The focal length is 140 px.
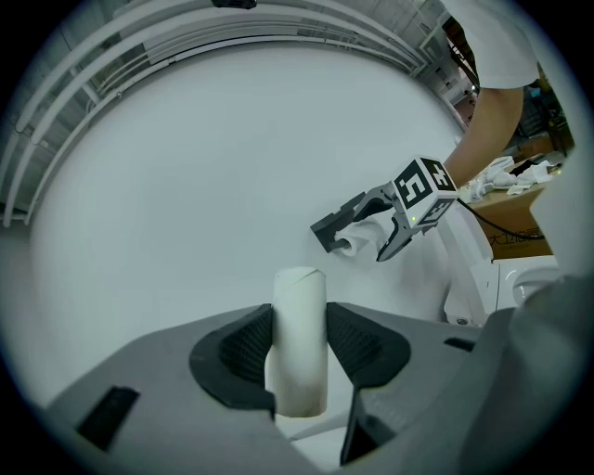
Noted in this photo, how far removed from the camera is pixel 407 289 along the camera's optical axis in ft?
1.582

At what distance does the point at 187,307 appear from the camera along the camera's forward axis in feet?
1.009

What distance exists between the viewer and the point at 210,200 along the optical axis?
36.3 cm

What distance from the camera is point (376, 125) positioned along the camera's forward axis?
590mm

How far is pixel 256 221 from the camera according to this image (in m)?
0.387

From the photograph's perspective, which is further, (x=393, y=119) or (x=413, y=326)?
(x=393, y=119)

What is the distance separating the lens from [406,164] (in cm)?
16.0

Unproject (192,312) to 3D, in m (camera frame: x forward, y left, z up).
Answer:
(0.309, 0.304, -0.221)

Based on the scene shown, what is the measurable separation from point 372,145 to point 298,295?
0.733 metres

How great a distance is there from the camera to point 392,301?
1.498 feet

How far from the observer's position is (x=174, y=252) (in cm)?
32.1

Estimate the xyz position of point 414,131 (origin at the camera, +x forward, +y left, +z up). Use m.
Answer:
(0.716, -0.850, 0.768)

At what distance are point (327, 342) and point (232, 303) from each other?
341 millimetres

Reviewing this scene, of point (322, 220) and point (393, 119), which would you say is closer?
point (322, 220)

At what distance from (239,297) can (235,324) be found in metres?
0.341

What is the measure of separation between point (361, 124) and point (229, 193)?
2.274 ft

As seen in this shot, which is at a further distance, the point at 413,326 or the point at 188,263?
the point at 188,263

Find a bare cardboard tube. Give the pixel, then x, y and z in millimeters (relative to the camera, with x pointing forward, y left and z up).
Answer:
(300, 305), at (94, 0, -51)
